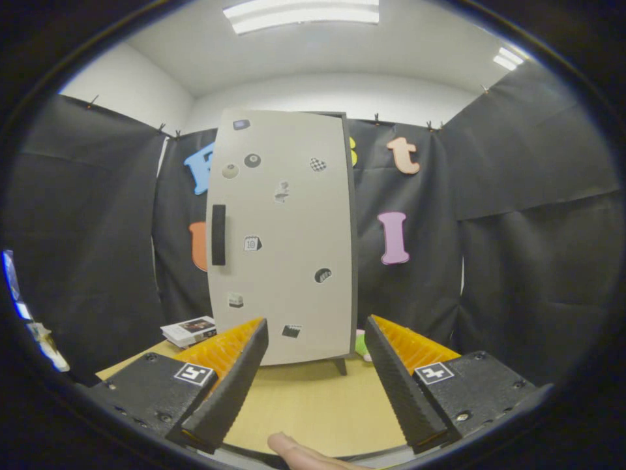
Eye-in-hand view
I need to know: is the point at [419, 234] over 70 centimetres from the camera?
yes
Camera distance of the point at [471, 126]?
76.9 centimetres
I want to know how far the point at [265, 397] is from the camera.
41.3 centimetres
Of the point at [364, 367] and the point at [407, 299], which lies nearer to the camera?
the point at [364, 367]
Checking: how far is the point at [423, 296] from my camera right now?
106.4 centimetres
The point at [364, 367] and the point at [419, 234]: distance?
85.2 centimetres
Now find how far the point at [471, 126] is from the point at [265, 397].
160.6 centimetres
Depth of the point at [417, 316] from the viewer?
106.2 centimetres
